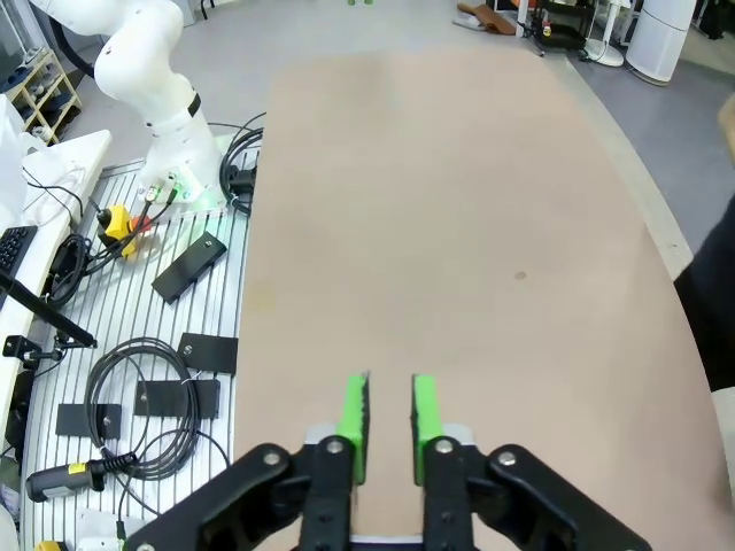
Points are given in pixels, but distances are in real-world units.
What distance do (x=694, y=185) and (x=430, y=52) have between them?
181.9 centimetres

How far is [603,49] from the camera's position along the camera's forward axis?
2.265 metres

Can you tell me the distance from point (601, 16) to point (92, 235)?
3.366 metres

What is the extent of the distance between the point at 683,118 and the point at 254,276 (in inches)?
110.90

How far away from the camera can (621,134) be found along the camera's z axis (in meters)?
1.884

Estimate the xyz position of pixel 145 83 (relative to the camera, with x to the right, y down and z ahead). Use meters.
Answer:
(-0.350, -0.310, 0.516)

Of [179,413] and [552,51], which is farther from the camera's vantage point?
[552,51]

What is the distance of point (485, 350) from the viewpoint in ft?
1.479

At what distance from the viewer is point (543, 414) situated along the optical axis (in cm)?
41.0

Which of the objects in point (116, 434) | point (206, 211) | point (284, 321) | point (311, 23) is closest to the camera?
point (284, 321)

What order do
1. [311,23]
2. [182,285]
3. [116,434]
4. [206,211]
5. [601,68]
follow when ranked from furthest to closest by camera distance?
1. [311,23]
2. [601,68]
3. [206,211]
4. [182,285]
5. [116,434]

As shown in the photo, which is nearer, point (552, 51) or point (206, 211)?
point (206, 211)

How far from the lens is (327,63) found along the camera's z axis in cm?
79.3

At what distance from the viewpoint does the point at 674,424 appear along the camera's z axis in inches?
15.13

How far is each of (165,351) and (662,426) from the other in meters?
0.717

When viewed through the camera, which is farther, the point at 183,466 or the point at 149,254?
the point at 149,254

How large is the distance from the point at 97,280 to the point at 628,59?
3287mm

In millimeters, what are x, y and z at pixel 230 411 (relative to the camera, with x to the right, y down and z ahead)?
(-217, 192, 584)

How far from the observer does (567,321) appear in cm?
45.9

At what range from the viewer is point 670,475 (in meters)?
0.355

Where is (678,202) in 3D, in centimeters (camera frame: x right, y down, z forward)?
(150.5, -40.7, 163.0)

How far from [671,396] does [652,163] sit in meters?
1.924

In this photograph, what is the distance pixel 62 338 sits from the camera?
1.922 feet
